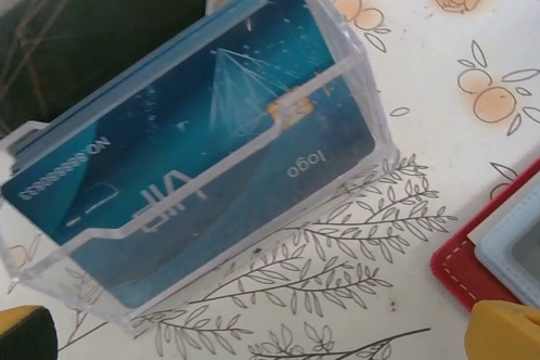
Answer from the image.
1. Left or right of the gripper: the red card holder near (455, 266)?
For the red card holder near (455, 266), it's right.
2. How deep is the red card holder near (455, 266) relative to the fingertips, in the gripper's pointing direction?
It's 28 millimetres.
